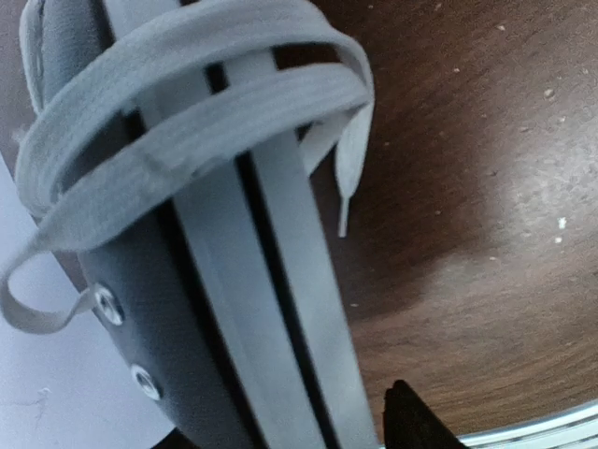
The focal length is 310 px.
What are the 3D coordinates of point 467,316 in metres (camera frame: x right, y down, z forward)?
(0.073, 0.037, 0.127)

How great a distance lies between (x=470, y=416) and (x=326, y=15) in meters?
0.223

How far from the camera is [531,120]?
0.082 m

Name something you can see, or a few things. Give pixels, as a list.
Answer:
- grey canvas shoe [140, 281]

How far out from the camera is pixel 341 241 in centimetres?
13.7

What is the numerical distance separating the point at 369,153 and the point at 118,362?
44.4cm

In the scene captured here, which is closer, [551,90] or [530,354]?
[551,90]

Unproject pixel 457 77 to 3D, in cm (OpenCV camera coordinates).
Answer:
(4.9, -5.2, 8.7)

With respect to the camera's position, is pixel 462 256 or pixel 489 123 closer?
pixel 489 123

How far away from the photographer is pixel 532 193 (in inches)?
3.62

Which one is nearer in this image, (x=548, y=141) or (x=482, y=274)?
(x=548, y=141)

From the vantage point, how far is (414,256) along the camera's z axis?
0.125 meters

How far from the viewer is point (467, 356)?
0.449 feet

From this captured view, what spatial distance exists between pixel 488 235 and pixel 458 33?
0.241 ft

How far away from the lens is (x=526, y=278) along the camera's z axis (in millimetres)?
106

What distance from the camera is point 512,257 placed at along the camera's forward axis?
106 mm

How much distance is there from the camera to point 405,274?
0.131 m

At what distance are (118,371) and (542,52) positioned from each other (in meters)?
0.522
